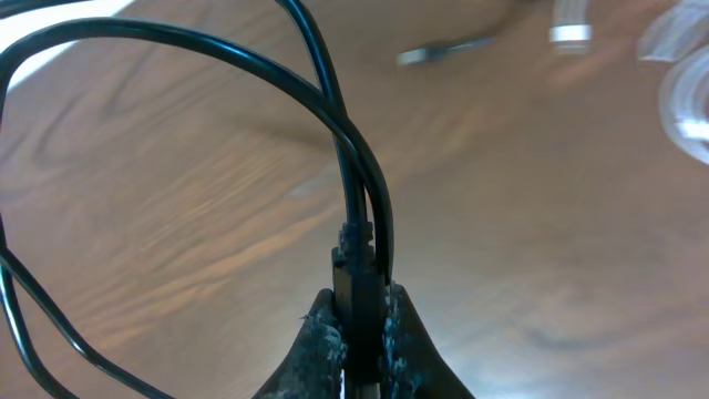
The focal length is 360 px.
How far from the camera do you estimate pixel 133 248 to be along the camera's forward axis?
1.334ft

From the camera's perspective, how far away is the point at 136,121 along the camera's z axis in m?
0.417

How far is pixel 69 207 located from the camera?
424 mm

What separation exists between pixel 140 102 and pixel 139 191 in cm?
10.4

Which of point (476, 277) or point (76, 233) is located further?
point (76, 233)

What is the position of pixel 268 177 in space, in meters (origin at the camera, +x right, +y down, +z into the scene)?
(-0.088, -0.021, 0.386)

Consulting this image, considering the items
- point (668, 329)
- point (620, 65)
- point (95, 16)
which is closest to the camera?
point (668, 329)

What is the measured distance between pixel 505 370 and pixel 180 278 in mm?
346

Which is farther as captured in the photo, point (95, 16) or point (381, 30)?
point (95, 16)

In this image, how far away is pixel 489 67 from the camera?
1.165 ft

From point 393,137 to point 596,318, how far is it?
0.826 ft

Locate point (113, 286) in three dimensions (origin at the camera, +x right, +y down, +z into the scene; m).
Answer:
(-0.272, 0.101, 0.408)

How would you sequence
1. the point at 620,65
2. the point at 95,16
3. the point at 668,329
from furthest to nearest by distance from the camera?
the point at 95,16 > the point at 620,65 > the point at 668,329

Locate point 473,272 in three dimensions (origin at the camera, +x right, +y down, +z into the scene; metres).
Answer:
(0.117, 0.071, 0.345)

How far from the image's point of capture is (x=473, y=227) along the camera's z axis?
34.7 cm

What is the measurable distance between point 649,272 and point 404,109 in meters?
0.269

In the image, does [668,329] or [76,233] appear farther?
[76,233]

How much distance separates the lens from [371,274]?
8.1 cm

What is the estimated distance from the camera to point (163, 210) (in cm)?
40.4

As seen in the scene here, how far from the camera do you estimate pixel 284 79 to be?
0.101 meters

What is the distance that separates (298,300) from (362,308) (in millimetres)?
310

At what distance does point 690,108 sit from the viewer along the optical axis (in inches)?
12.70

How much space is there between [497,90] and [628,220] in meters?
0.169
